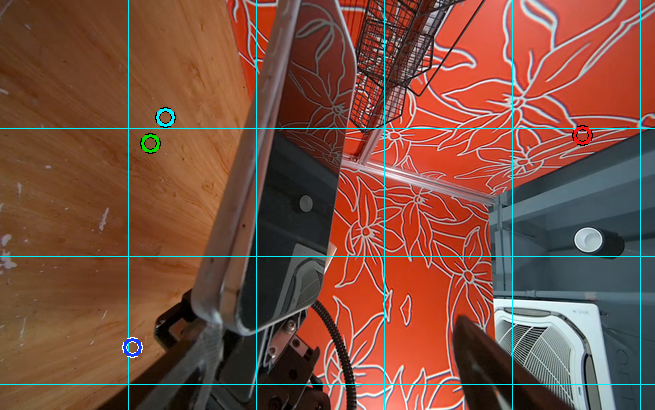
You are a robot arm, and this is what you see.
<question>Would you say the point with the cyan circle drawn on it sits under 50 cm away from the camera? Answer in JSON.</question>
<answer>{"result": true}</answer>
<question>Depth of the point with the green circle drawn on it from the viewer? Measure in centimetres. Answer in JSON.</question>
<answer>{"result_cm": 34.1}</answer>
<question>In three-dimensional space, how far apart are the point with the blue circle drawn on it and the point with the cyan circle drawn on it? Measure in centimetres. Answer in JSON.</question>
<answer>{"result_cm": 37.9}</answer>
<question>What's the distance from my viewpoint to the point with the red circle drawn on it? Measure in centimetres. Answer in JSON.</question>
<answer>{"result_cm": 56.3}</answer>
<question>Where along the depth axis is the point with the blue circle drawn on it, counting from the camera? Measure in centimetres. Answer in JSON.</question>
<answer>{"result_cm": 40.6}</answer>
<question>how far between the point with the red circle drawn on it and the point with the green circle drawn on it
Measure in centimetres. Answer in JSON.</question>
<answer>{"result_cm": 91.3}</answer>
